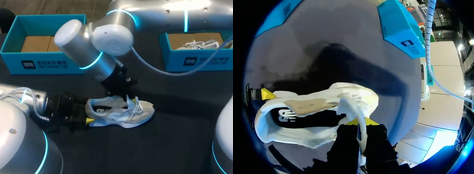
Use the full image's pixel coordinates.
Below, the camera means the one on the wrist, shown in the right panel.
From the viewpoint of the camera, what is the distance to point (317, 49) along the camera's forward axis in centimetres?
15.1

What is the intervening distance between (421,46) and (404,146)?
273.4cm

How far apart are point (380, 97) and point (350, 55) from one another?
18.1 cm

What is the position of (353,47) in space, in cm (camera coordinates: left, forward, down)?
(2.9, 20.5, -12.7)

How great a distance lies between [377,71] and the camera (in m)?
0.26

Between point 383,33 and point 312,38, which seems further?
point 383,33

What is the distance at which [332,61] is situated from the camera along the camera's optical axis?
0.585ft

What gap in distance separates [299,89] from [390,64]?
1.110 feet

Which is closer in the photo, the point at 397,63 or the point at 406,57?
the point at 397,63

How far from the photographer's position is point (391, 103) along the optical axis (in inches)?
12.83

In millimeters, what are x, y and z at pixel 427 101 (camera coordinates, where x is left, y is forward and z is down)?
(-1608, 1359, 310)

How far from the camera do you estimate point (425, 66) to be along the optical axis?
3.611 feet

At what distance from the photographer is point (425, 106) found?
54.50 inches

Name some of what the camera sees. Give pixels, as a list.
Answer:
- insole [295,117]
- tongue [350,105]

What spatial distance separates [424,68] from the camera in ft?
3.71

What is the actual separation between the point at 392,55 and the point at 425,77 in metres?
1.37

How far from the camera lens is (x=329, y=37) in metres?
0.16

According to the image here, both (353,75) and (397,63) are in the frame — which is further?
(397,63)
